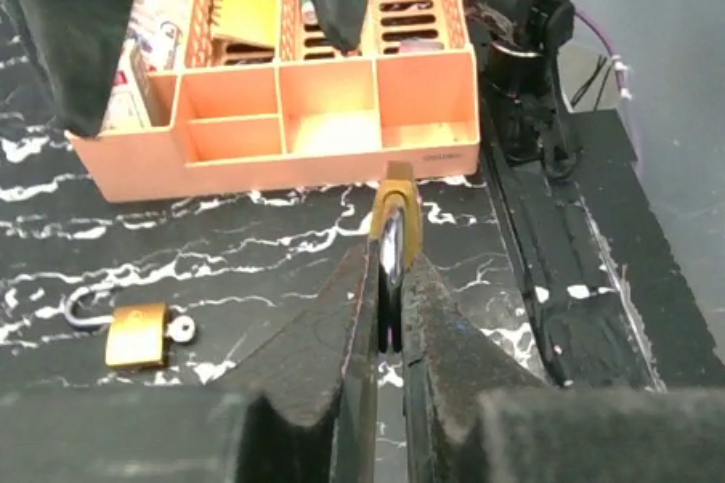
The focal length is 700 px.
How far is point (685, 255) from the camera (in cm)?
55.6
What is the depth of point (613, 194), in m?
0.592
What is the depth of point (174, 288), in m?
0.549
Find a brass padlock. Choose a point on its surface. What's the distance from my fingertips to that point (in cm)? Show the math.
Where the fingertips would meet: pixel (390, 267), depth ≈ 14.9 cm
Brass padlock: pixel (137, 339), depth ≈ 50.8 cm
Ahead = object depth − fingertip depth = 50.8 − 14.9 = 35.9 cm
Right of the fingertips ≈ -19.1 cm
Down from the fingertips ≈ 9.6 cm
Total distance = √(ahead² + right² + down²) = √(35.9² + (-19.1)² + 9.6²) = 41.8 cm
